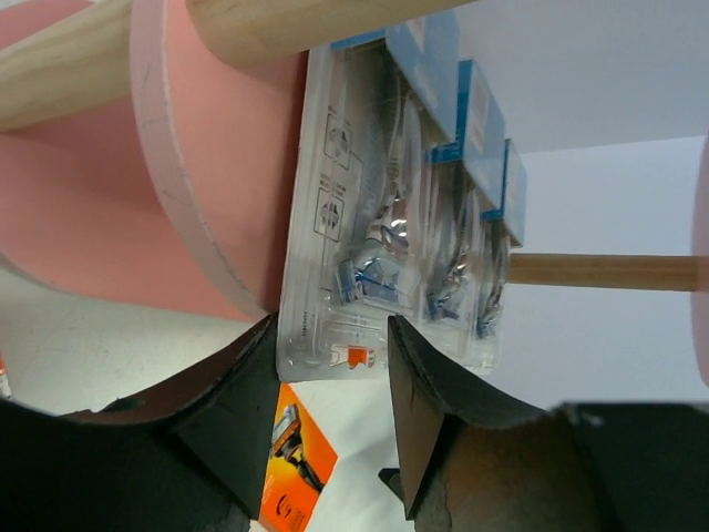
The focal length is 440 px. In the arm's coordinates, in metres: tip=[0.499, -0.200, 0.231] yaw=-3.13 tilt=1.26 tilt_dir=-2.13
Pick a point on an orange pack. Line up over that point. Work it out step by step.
Orange pack: pixel (301, 462)
Where the gripper would land: (314, 319)
Error right in the picture ~ 0.233 m, after correcting for the viewing angle (in raw pixels, the point is left of the landing spot)
Error up in the picture ~ -0.165 m
Picture right, in the arm's axes = (cos(yaw), sin(yaw)) = (cos(-3.13), sin(-3.13)) = (-1.000, -0.012)
Picture up, in the arm's axes = (-sin(yaw), cos(yaw)) = (0.012, -1.000)
Move = error right * picture right + error up * picture up = 0.233 * (-1.000, -0.012) + (-0.165) * (0.012, -1.000) = (-0.235, 0.162) m
New position = tip + move = (0.499, -0.200) + (-0.235, 0.162) = (0.264, -0.038) m
Distance to move = sqrt((-0.235)**2 + 0.162**2) = 0.285 m
Already lined up (within 0.02 m)? 0.285 >= 0.02, so no
